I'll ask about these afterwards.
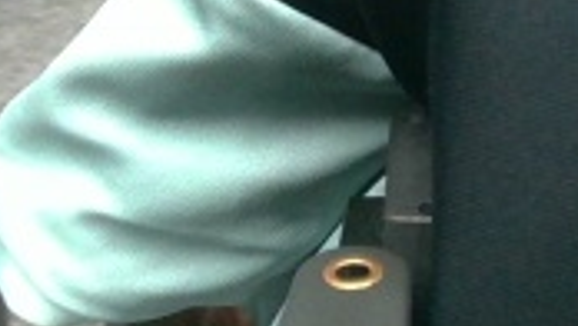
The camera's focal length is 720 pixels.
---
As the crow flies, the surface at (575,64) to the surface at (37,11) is forty-eight inches.
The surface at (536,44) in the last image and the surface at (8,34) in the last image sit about forty-seven inches from each other.
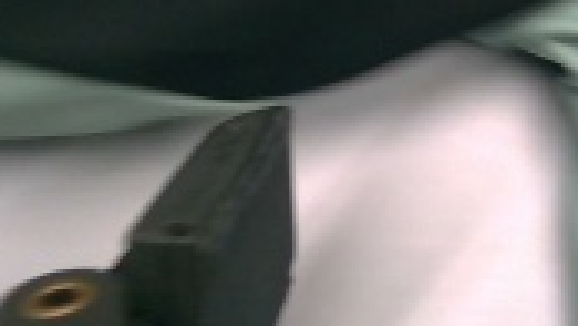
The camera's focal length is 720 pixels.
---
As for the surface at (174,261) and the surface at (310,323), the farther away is the surface at (310,323).
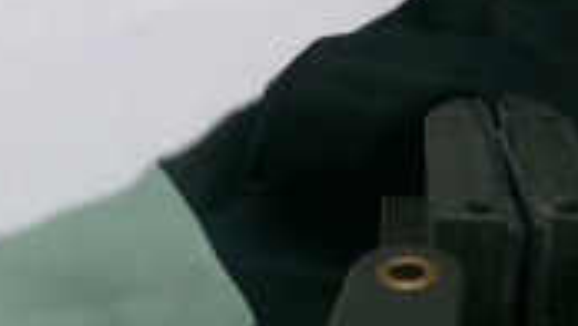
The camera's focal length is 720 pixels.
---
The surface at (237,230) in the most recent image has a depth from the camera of eight inches.
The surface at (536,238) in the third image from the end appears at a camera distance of three inches.
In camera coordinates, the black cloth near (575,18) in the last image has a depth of six inches.
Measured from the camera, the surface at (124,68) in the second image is five inches away.
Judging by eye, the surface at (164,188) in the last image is nine inches from the camera.
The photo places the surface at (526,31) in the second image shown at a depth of six inches.
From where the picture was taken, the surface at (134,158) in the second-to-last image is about five inches away.
